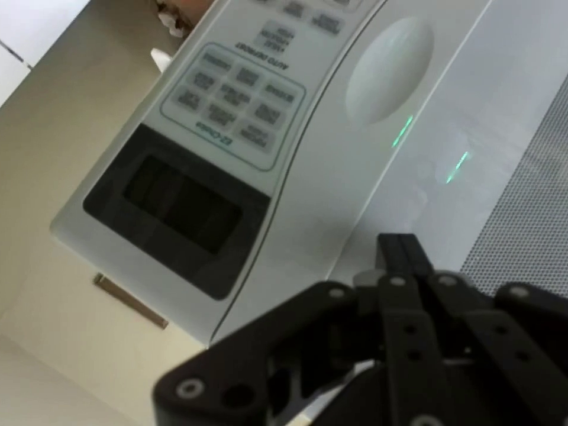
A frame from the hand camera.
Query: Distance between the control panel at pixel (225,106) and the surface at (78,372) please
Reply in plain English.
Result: approx 2.35 m
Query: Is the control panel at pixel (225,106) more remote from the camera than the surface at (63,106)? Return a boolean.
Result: false
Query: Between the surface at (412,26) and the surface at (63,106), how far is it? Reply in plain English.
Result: About 2.39 m.
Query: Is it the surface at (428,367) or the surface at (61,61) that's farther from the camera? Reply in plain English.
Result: Looks like the surface at (61,61).
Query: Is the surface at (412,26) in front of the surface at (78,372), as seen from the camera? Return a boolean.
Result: true
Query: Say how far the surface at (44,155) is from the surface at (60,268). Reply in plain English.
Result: roughly 0.56 m
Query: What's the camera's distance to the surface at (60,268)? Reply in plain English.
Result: Depth: 2.22 m.
